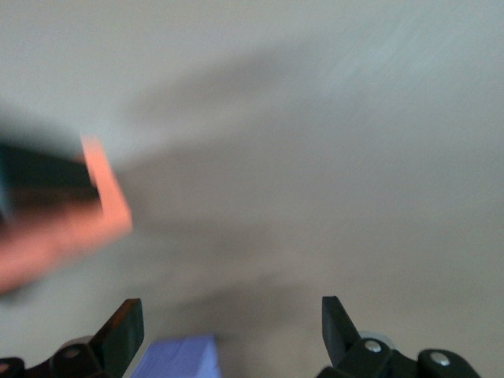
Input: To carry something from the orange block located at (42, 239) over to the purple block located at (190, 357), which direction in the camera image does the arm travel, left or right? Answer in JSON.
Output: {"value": "right"}
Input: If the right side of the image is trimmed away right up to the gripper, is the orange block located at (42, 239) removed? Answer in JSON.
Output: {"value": "no"}
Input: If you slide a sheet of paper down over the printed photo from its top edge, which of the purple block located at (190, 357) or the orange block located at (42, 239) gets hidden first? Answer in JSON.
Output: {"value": "the orange block"}
